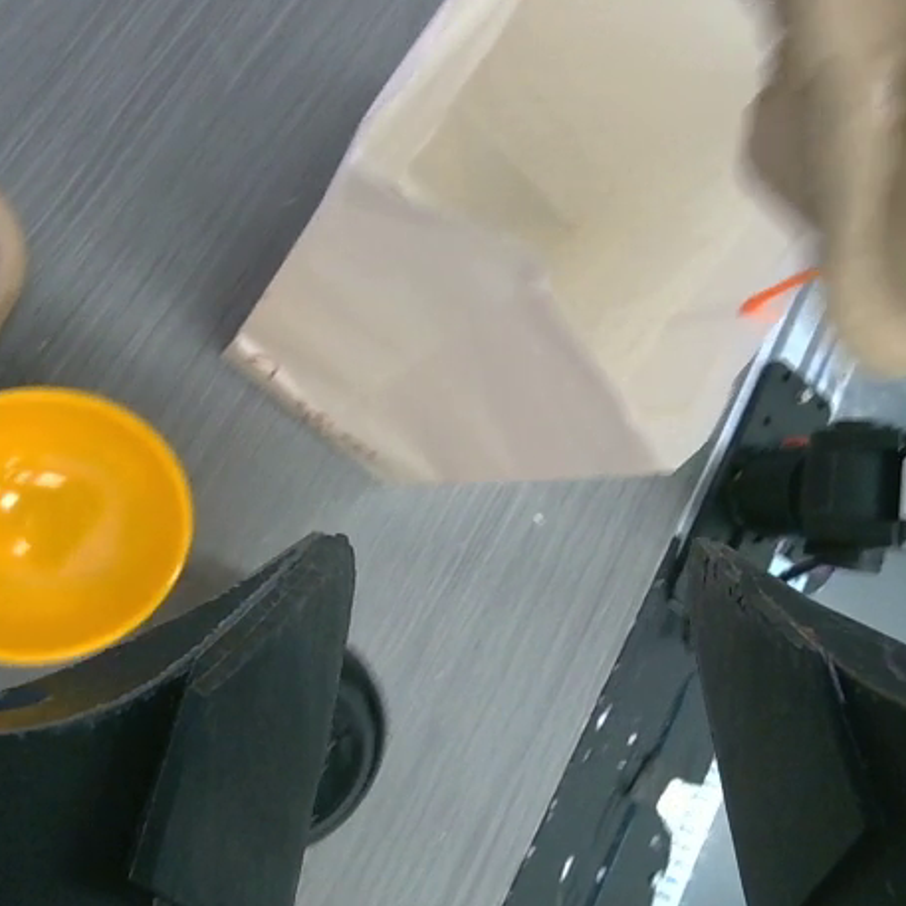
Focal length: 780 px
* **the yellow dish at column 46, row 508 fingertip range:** 29.0 cm.
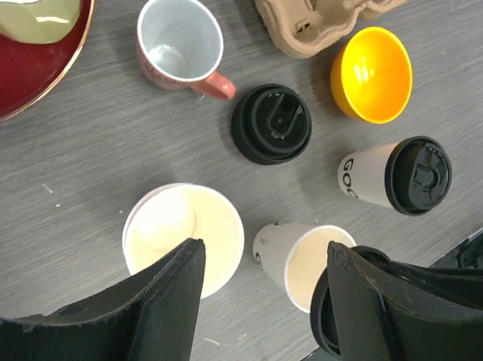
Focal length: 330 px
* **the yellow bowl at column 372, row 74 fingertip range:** 36.7 cm.
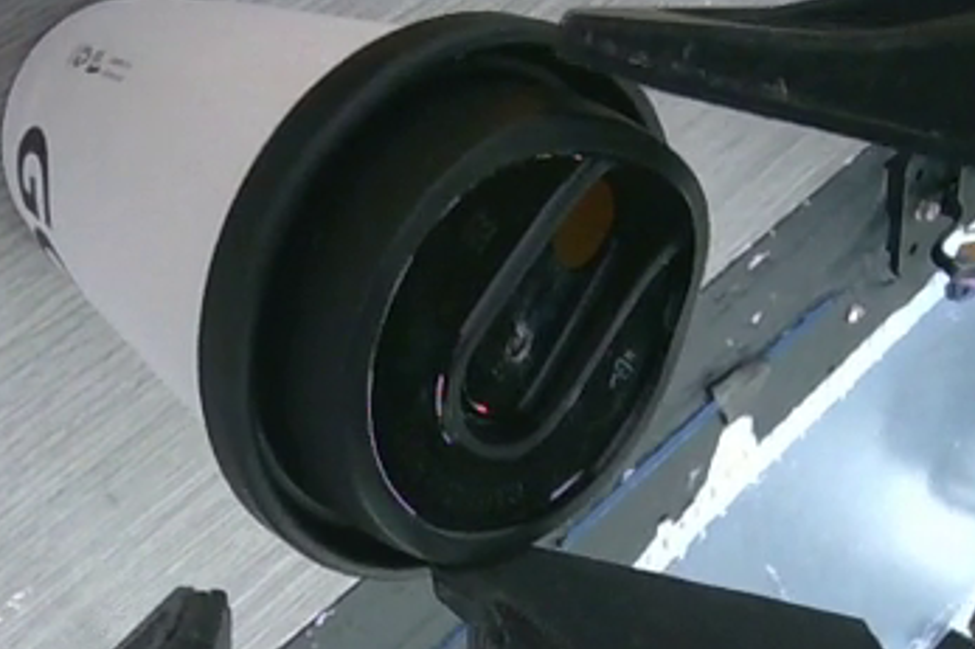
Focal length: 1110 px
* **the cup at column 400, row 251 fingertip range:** 4.8 cm.
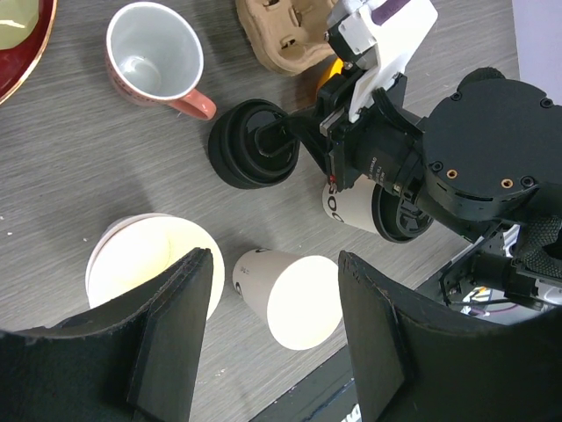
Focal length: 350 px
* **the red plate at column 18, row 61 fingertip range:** 27.3 cm.
